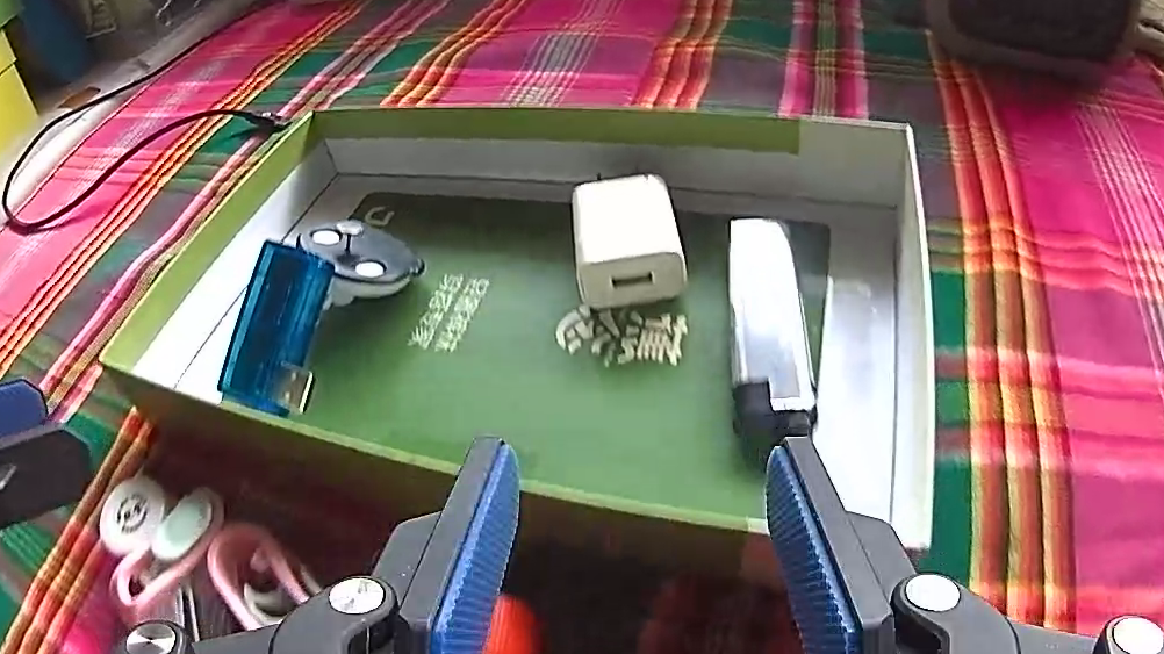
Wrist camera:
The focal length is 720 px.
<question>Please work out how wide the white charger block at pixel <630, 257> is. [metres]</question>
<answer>Around 0.032 metres.</answer>
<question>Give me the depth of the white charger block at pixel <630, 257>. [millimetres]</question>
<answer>Around 213 millimetres.</answer>
